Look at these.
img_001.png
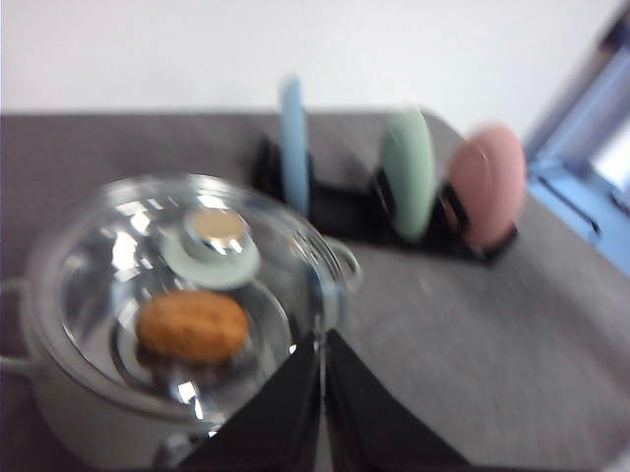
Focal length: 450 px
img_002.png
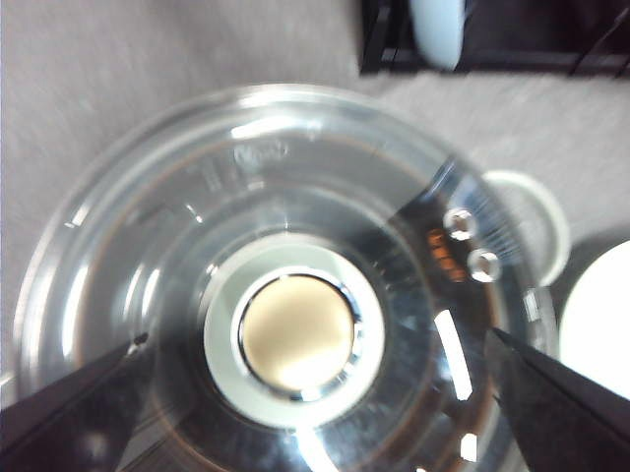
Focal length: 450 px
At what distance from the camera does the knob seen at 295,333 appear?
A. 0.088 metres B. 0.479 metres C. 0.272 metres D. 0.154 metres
D
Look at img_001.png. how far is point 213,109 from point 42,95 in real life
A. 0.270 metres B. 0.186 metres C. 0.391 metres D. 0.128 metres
A
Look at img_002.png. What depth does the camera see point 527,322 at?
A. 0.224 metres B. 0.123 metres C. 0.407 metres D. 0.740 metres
A
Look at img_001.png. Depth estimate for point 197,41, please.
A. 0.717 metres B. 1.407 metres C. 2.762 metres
A
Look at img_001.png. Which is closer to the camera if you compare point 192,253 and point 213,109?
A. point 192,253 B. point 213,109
A
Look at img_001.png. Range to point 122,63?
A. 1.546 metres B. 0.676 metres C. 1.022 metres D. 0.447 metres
B
